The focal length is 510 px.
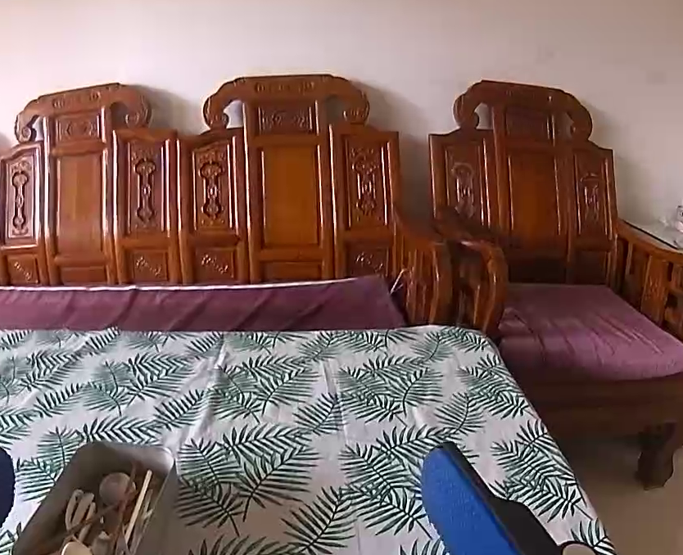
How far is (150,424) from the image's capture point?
2.129 ft

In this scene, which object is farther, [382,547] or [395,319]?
[395,319]

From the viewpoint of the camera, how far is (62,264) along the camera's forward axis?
1525 millimetres

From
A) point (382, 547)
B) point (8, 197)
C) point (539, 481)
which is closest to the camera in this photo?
point (382, 547)

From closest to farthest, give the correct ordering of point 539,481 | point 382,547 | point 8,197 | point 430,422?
point 382,547
point 539,481
point 430,422
point 8,197

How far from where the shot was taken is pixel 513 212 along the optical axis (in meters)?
1.59

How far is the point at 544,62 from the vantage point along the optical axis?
5.103 feet

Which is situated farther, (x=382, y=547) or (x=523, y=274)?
(x=523, y=274)

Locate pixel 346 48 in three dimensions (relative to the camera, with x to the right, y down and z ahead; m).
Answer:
(0.046, -0.735, 1.522)

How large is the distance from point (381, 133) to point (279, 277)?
56.0 cm

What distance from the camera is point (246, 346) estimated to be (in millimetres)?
893

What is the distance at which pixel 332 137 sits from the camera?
154.4cm

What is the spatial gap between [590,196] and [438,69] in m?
0.66

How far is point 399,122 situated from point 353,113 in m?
0.16

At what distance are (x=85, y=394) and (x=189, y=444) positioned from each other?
22.8 cm

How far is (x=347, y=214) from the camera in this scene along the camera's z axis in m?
1.57

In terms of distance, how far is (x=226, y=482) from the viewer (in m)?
0.55

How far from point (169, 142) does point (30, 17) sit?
0.74 meters

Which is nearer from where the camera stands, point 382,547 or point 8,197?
point 382,547

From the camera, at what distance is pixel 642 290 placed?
4.666ft

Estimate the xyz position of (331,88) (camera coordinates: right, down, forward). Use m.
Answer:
(-0.011, -0.590, 1.516)

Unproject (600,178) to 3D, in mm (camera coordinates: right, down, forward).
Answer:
(932, -347, 1594)

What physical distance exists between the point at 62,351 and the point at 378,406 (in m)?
0.59
